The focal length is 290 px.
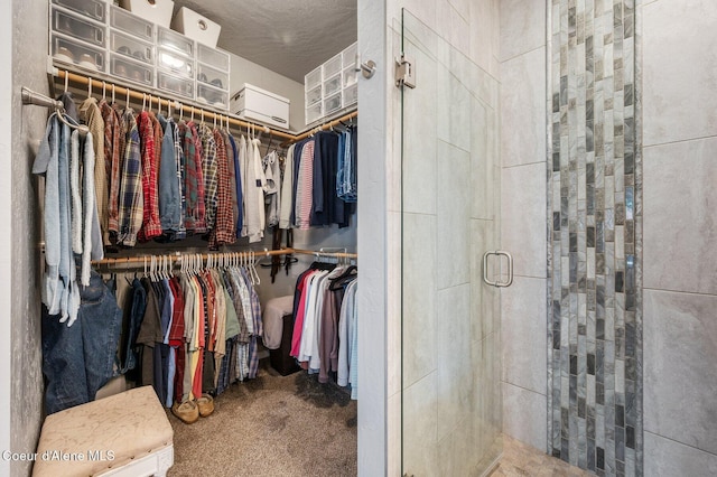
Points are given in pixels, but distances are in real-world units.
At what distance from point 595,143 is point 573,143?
3.3 inches

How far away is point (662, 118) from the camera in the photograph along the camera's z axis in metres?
1.08

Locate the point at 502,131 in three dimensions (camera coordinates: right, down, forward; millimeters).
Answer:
(763, -567, 1517)

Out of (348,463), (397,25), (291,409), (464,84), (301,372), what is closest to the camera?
(397,25)

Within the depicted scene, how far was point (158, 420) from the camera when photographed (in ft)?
3.73

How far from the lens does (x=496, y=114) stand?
146 centimetres

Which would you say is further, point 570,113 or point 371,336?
point 570,113

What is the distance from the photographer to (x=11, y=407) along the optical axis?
2.46 feet

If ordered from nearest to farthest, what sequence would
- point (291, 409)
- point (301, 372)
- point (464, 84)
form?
point (464, 84), point (291, 409), point (301, 372)

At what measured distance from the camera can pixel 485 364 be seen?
1.37 meters

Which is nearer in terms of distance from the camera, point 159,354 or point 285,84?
point 159,354

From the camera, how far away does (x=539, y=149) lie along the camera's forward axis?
1400 millimetres

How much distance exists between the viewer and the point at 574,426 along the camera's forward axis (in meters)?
1.30

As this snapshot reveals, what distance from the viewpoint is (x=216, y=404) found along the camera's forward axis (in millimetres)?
1898

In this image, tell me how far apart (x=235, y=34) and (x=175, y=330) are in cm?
213

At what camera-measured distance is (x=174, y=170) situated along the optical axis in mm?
1659

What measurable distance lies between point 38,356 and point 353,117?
192cm

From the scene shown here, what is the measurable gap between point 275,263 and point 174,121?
1317 millimetres

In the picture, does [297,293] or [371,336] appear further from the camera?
[297,293]

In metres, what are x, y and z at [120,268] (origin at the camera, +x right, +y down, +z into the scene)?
(-1.54, 0.19, 1.85)

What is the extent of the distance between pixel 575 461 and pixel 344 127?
7.33ft

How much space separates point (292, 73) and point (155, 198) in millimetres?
1830

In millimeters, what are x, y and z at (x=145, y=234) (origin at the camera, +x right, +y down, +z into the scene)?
(-1192, -22, 1599)
